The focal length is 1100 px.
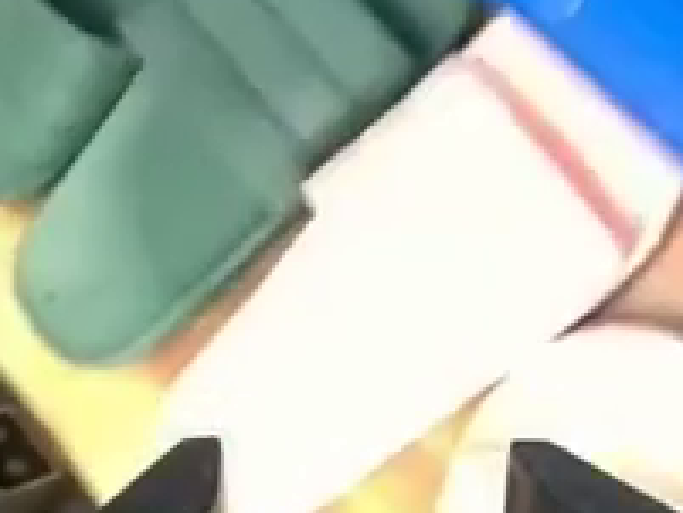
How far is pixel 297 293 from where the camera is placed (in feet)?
1.397

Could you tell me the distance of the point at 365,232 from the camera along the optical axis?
1.284 ft

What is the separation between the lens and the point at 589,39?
0.199 metres

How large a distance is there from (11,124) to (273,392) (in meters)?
0.162

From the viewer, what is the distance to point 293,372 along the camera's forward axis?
16.76 inches

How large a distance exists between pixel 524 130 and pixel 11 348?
280 mm

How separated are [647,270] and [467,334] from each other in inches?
2.64

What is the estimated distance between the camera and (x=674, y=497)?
0.365 metres

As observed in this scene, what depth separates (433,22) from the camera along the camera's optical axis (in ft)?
1.308

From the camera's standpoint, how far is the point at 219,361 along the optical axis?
0.445 metres

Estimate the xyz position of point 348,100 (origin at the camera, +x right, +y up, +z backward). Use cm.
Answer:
(0.2, 5.4, -39.2)

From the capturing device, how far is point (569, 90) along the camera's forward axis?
1.228 ft

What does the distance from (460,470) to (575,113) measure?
0.129 meters

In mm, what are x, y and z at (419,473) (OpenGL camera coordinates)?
(30, -85, -433)

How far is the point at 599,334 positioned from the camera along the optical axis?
38.6 centimetres

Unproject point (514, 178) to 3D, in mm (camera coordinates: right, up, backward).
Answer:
(56, 25, -369)
